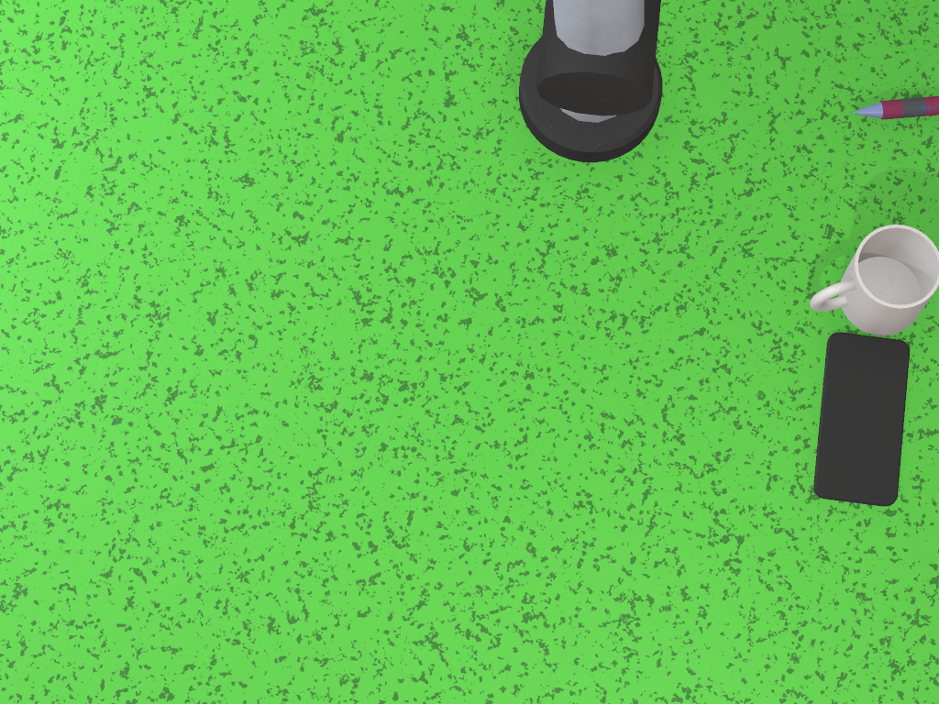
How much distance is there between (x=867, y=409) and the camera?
2.23 m

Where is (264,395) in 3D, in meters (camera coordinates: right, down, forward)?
(-0.182, 0.039, 2.227)

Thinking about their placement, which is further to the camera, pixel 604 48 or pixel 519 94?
pixel 519 94

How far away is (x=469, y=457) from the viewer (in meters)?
2.22

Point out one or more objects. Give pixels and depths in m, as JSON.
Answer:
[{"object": "mug", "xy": [885, 280], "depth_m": 2.262}]

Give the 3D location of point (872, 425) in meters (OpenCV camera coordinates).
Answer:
(0.356, 0.065, 2.222)

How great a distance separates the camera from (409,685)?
7.090 feet

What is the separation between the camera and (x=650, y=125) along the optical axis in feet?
7.46

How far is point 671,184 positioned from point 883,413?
28.3cm

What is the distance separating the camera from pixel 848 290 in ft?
7.17

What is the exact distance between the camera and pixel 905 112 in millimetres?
2294

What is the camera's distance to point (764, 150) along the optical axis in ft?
7.54

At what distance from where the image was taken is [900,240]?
2220 mm

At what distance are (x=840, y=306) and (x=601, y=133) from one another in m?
0.27

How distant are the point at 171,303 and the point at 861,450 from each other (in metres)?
0.63

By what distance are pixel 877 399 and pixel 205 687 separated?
25.25 inches
